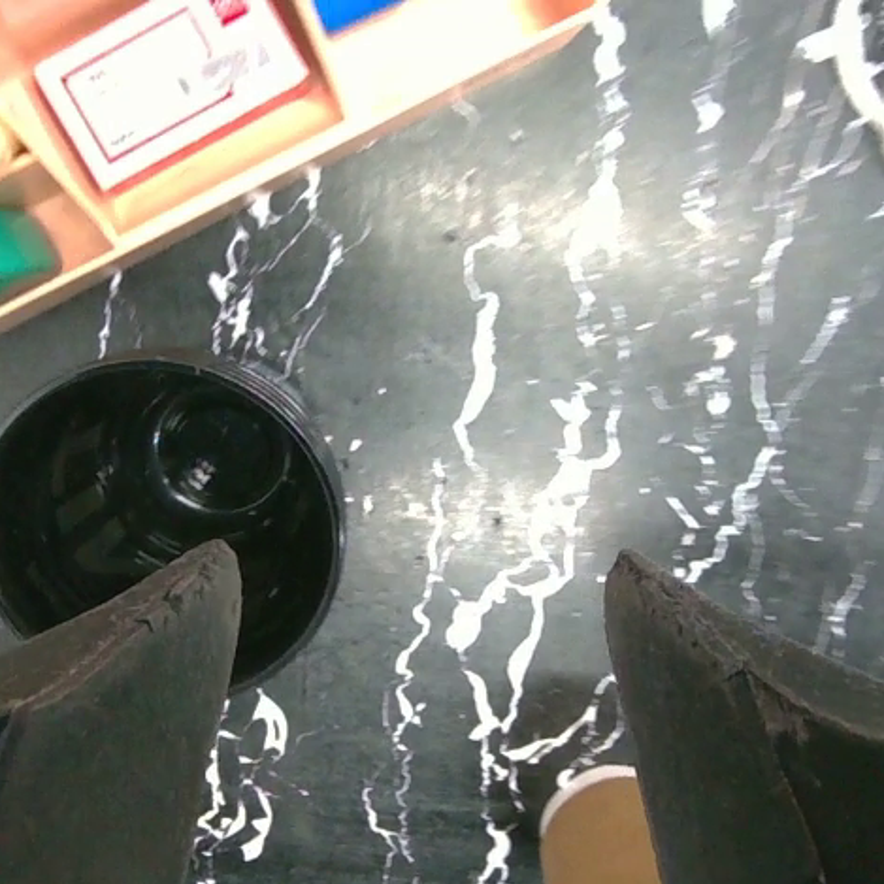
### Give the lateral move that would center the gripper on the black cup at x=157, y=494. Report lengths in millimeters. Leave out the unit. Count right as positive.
-92

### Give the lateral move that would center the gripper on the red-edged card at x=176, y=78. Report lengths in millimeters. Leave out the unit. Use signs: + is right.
-71

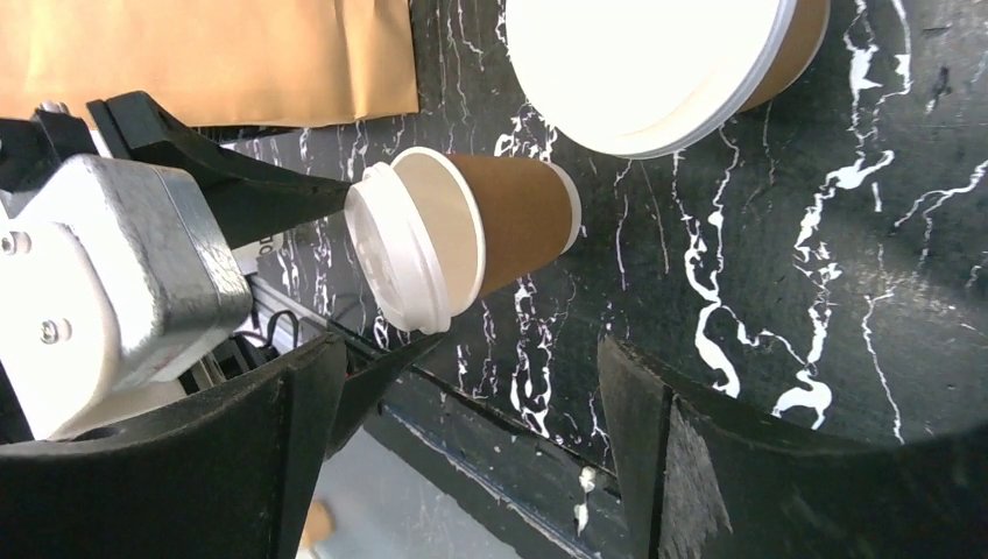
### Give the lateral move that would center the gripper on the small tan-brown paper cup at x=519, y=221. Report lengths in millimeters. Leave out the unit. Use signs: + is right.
22

